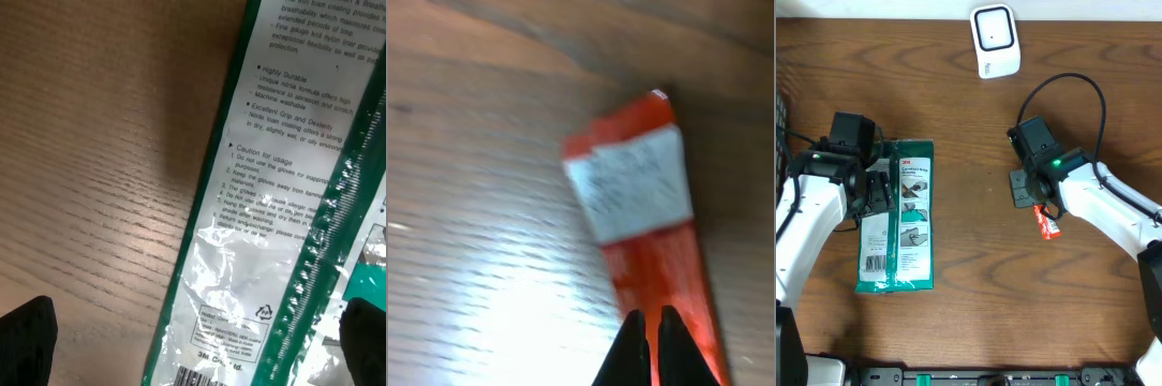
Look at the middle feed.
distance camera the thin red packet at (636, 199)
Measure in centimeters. about 11.1 cm
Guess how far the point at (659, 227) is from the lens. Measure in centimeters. about 11.2 cm
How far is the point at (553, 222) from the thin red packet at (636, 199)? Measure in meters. about 0.028 m
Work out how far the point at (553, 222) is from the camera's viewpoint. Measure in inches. about 4.8 in
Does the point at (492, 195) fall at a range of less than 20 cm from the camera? yes
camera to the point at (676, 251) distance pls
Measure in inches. about 4.5 in
